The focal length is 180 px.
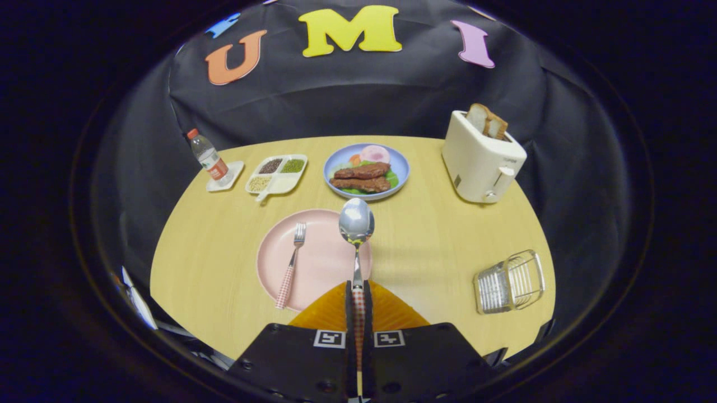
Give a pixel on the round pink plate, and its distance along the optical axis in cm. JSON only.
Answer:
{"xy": [319, 224], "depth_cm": 34.2}

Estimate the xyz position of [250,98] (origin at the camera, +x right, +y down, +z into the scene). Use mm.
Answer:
(-446, -481, 474)

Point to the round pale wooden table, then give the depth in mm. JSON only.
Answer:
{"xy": [224, 246], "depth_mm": 309}

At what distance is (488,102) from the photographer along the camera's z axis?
49.1 centimetres

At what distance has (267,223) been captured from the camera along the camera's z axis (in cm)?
35.4

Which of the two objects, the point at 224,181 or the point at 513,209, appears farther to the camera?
the point at 224,181

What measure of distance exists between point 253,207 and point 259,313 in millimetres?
281

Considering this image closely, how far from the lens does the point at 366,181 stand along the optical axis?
389 mm

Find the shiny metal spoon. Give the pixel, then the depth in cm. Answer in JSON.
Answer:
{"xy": [357, 226], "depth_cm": 17.4}

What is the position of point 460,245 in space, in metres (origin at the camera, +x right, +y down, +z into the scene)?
(0.188, 0.091, 0.308)

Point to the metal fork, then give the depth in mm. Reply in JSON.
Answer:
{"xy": [292, 264], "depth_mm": 277}

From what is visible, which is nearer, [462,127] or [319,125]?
[462,127]

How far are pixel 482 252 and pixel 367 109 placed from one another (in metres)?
0.63

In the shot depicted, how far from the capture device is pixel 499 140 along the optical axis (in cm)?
25.8

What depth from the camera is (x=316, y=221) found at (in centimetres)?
34.3

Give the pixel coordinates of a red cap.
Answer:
(192, 134)

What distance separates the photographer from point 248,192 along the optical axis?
0.41 metres

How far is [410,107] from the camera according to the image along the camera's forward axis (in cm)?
56.4

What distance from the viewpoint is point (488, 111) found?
0.27 metres

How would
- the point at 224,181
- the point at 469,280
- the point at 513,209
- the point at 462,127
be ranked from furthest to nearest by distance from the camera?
the point at 224,181
the point at 513,209
the point at 462,127
the point at 469,280

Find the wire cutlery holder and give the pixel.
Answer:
(510, 282)

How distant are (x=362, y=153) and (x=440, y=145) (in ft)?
0.92

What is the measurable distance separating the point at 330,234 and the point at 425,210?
0.20 metres
